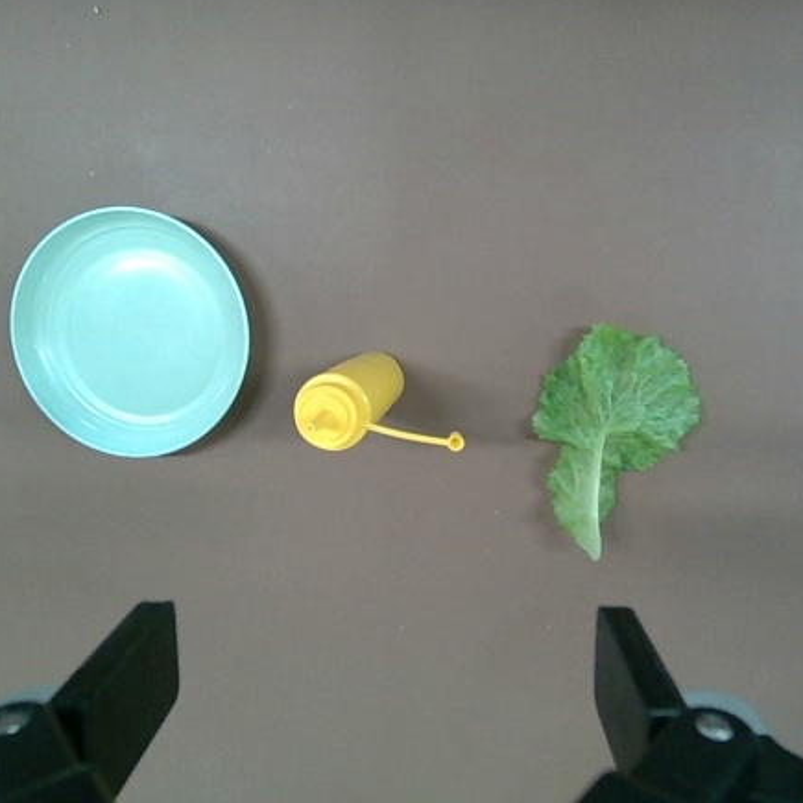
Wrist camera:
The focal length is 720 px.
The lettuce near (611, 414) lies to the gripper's right.
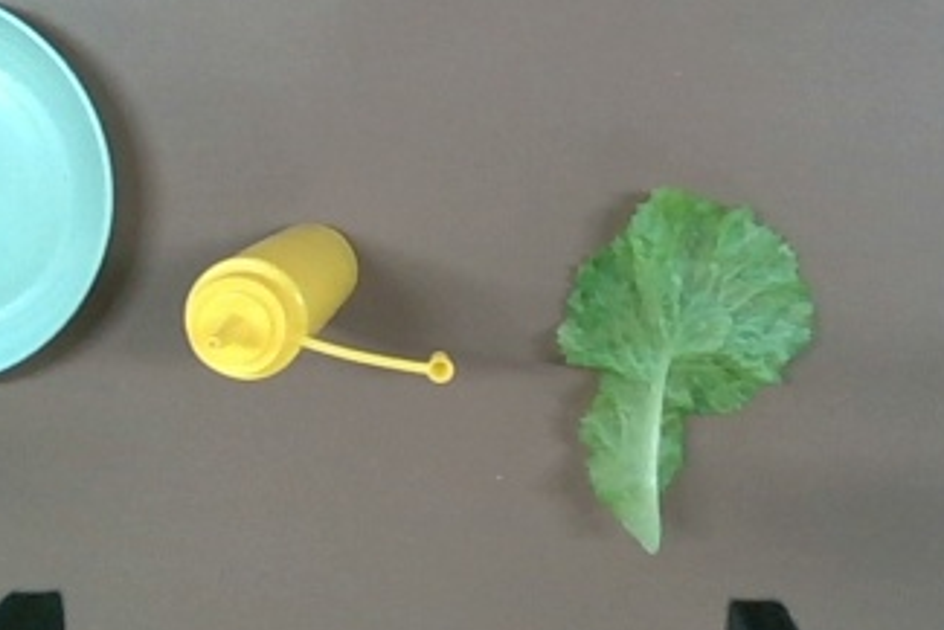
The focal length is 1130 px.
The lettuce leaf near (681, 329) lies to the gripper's right.
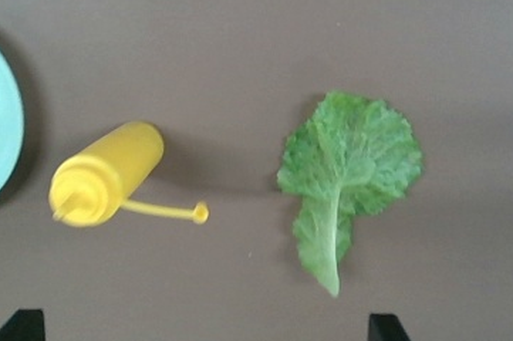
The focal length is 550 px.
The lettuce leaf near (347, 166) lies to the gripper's right.
